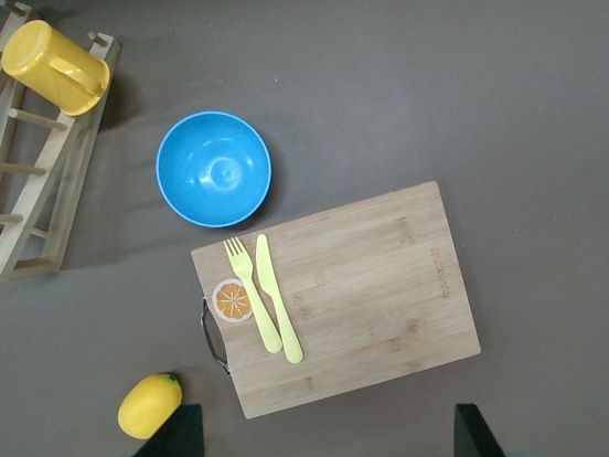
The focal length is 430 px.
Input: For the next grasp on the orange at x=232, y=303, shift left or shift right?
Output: Left
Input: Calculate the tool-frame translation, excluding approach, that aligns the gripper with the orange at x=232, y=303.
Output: Left 0.149 meters, down 0.036 meters
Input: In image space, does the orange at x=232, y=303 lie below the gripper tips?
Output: No
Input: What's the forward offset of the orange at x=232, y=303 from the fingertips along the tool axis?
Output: Approx. 0.380 meters
